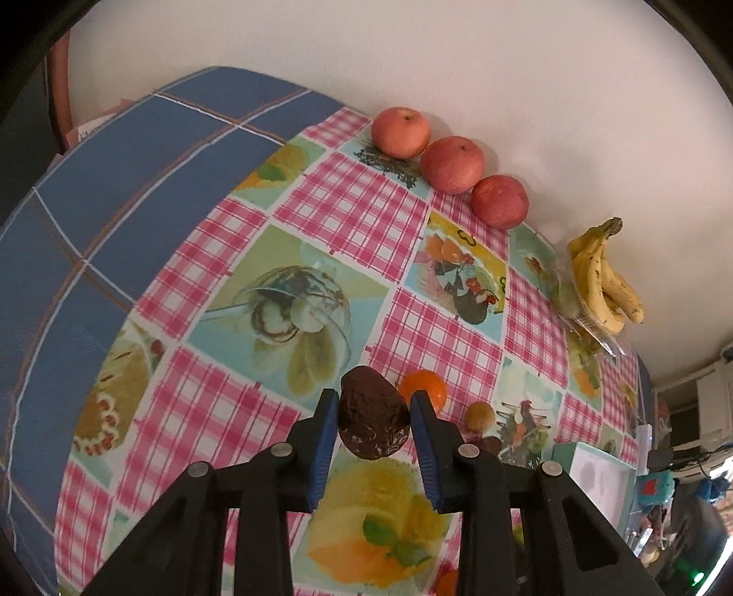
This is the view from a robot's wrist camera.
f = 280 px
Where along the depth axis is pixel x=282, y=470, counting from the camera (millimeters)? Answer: 66 millimeters.
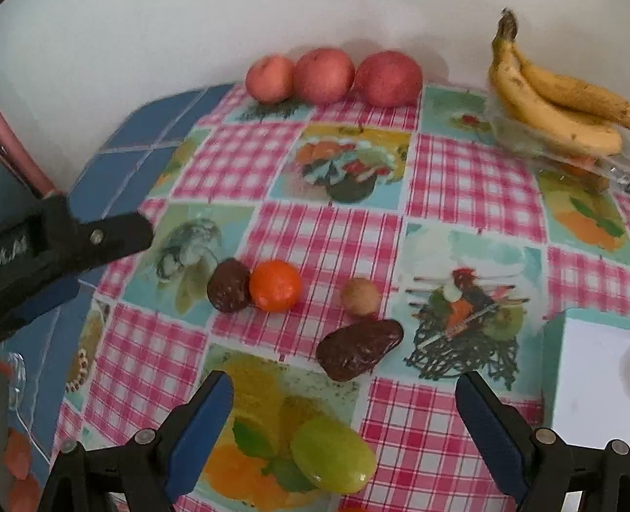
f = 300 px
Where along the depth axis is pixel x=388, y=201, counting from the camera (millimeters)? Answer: 236 millimeters.
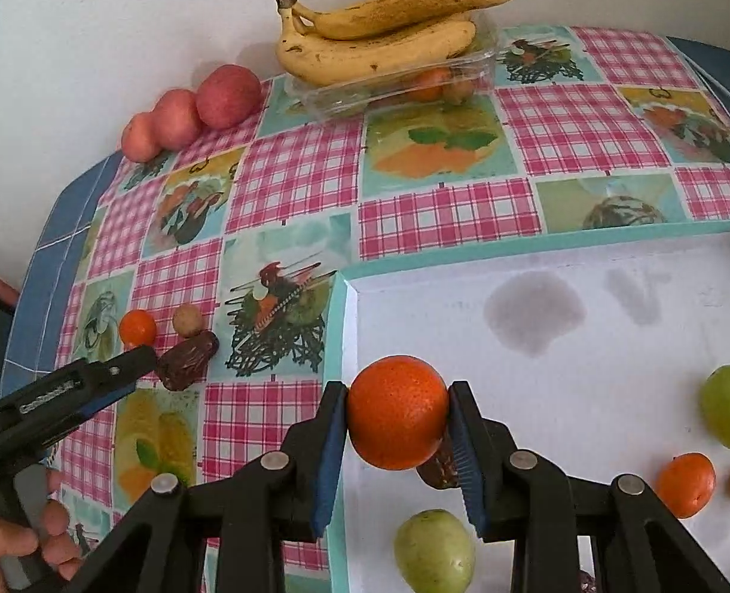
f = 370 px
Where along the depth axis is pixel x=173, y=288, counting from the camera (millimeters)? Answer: 298 millimeters.
